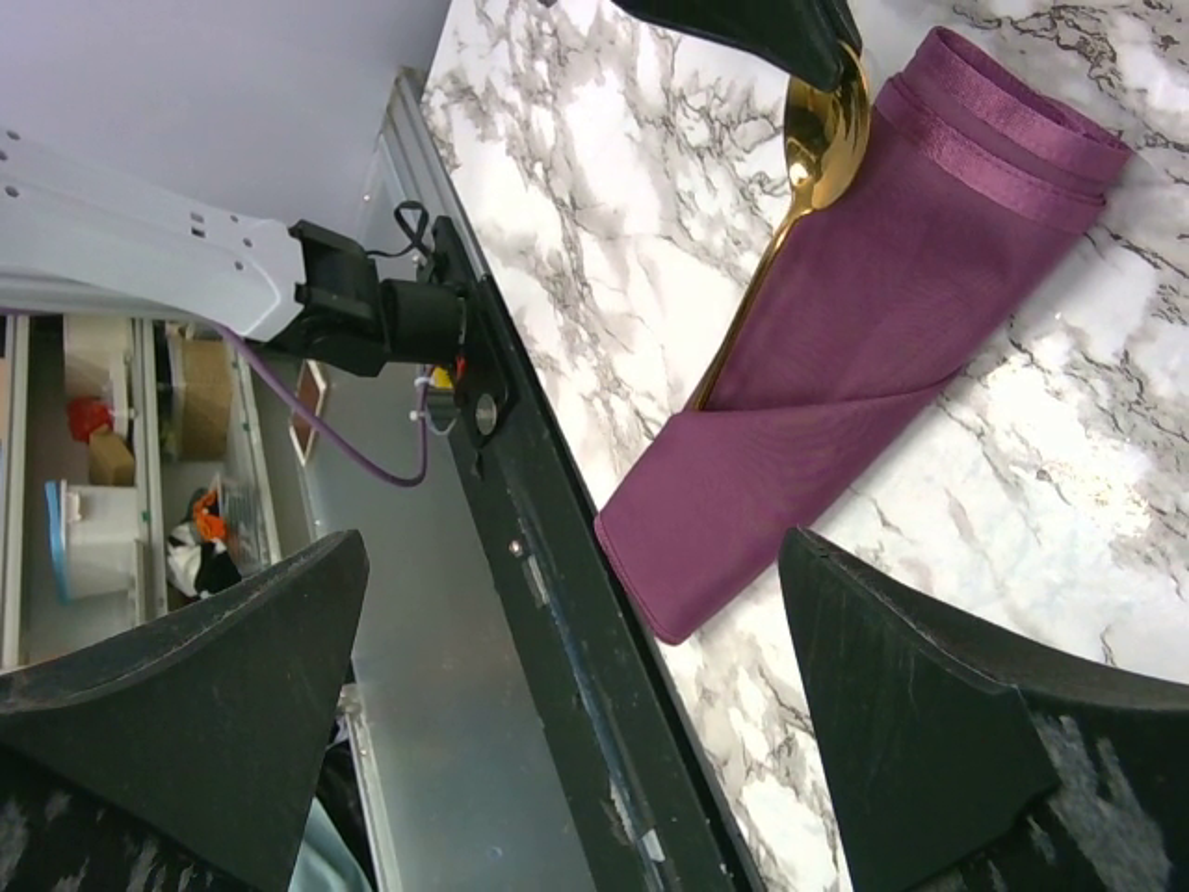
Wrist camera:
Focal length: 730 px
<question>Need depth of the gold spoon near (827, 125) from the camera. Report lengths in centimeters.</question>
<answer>23.1 centimeters</answer>
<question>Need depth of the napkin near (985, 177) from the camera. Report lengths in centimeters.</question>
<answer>21.1 centimeters</answer>
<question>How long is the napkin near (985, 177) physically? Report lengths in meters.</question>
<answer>0.262 meters</answer>
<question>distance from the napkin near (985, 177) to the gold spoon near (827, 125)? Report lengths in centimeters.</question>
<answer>5.1 centimeters</answer>
